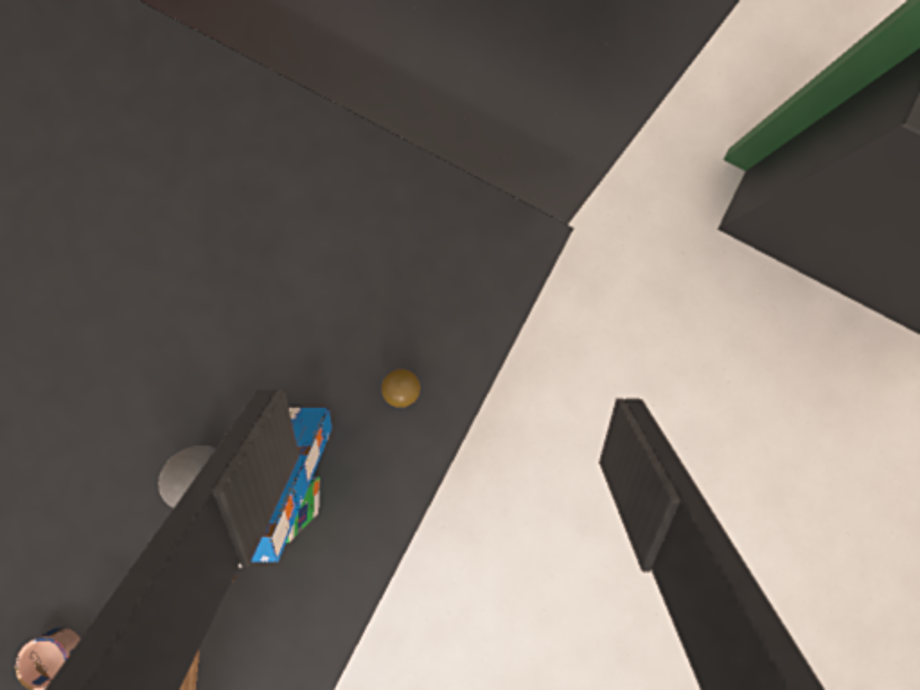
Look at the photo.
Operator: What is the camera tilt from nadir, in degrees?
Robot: 5°
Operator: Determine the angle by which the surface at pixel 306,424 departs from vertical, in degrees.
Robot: 32°
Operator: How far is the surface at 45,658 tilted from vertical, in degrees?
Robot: 90°
